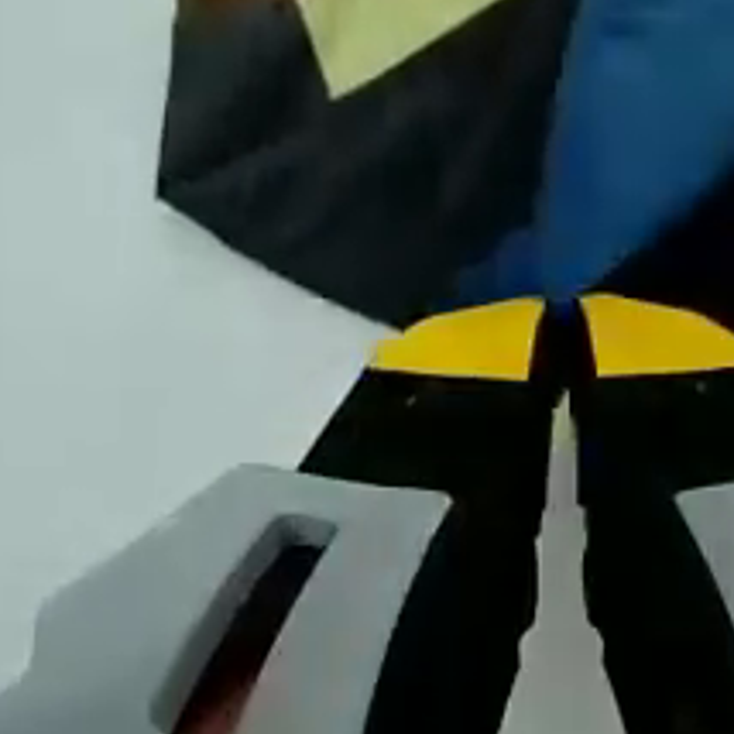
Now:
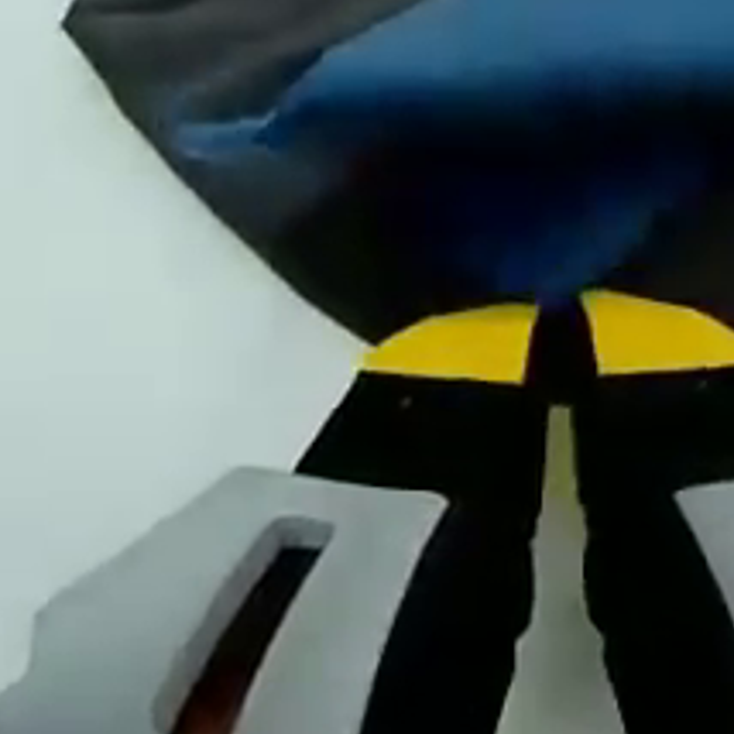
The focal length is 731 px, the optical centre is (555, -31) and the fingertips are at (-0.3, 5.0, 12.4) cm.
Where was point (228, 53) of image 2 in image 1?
[300, 187]
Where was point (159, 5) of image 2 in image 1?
[228, 160]
